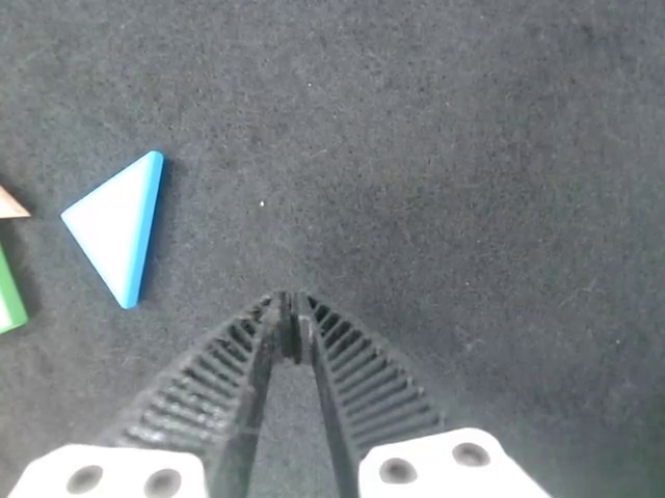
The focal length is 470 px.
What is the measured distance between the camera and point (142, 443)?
0.265ft

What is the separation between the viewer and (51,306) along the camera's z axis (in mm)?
149

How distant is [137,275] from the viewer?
0.14m

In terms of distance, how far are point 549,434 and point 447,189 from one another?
0.08 m

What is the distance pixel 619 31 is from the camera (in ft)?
0.45

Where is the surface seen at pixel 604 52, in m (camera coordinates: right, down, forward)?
(0.081, -0.055, 0.138)

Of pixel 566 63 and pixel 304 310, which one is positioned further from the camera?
pixel 566 63

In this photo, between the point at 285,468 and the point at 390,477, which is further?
the point at 285,468

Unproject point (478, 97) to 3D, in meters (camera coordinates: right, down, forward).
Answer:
(0.045, -0.043, 0.140)

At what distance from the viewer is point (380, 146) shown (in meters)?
0.14

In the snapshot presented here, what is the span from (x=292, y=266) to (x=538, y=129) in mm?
83

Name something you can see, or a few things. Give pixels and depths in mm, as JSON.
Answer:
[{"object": "blue triangle", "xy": [115, 229], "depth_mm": 140}]

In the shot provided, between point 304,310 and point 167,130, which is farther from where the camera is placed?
point 167,130

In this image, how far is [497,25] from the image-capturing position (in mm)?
140

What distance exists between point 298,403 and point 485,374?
0.06 meters

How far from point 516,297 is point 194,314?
0.10 m

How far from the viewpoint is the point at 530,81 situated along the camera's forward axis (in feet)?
0.46

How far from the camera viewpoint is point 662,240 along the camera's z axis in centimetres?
13.6
